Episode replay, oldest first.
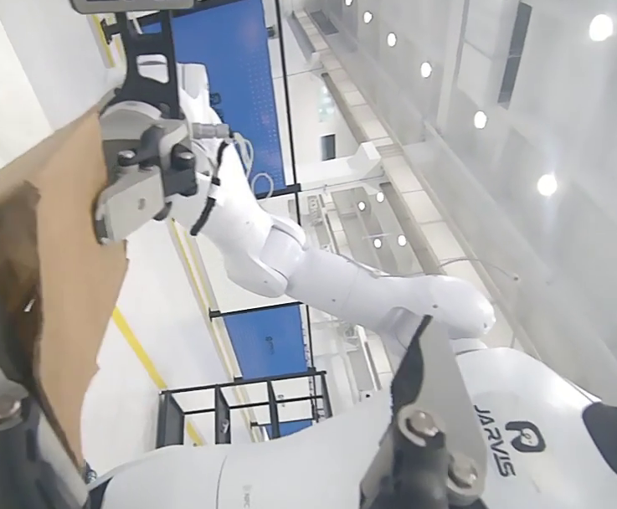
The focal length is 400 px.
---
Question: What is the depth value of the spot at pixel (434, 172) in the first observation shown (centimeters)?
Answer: Approximately 619.0 centimetres.

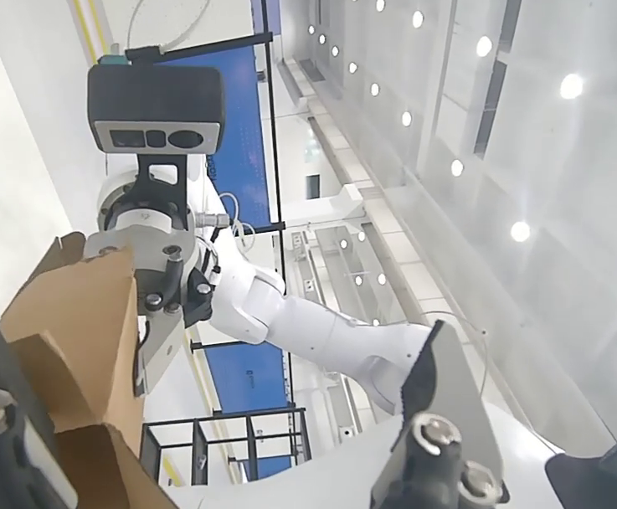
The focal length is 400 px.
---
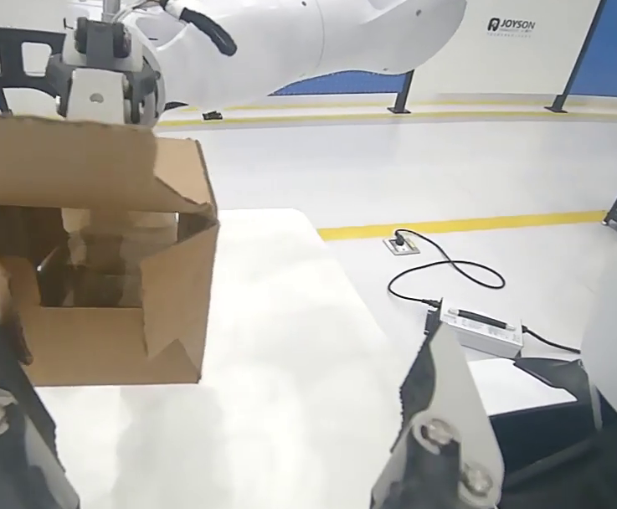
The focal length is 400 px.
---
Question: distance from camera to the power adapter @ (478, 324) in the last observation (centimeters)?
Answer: Roughly 136.3 centimetres from the viewpoint.

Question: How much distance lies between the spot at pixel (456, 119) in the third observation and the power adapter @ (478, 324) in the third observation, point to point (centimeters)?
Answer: It's about 244.5 centimetres.

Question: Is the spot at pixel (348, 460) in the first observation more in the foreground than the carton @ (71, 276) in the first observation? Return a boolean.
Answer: False

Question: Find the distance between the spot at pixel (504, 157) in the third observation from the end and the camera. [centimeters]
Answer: Approximately 507.9 centimetres.

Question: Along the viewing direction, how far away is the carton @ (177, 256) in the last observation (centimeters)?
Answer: Maybe 11.4 centimetres.

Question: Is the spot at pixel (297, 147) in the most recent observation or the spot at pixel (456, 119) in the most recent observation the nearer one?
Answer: The spot at pixel (297, 147) in the most recent observation is closest.

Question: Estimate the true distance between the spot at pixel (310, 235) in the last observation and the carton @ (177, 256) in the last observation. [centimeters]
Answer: The distance is about 54.5 centimetres.

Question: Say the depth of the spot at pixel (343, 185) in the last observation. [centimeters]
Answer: About 228.2 centimetres.

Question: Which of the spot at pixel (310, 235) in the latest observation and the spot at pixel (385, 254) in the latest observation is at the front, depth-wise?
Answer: The spot at pixel (310, 235) in the latest observation, by the look of it.

